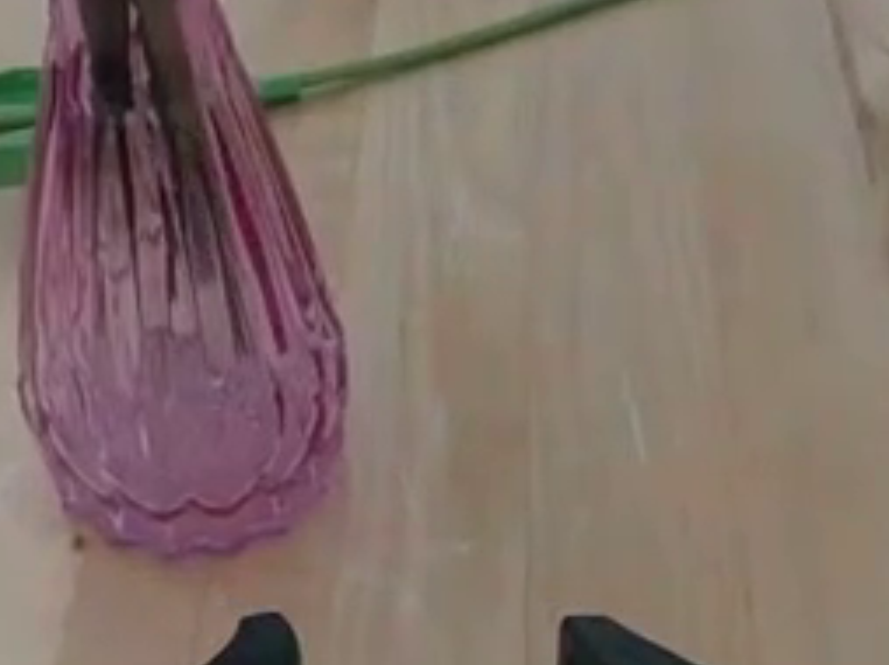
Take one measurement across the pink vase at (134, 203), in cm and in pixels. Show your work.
Real span: about 4.7 cm
Edge pixels: (29, 203), (295, 203)
Apparent span = 295 - 29 = 266 px
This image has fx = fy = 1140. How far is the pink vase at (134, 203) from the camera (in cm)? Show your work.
Depth = focal length * real span / apparent span = 1140 * 4.7 / 266 = 20.1 cm
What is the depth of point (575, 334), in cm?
27.4
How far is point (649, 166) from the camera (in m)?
0.307
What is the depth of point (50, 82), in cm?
18.0
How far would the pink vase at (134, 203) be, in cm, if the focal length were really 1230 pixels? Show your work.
Depth = focal length * real span / apparent span = 1230 * 4.7 / 266 = 21.7 cm
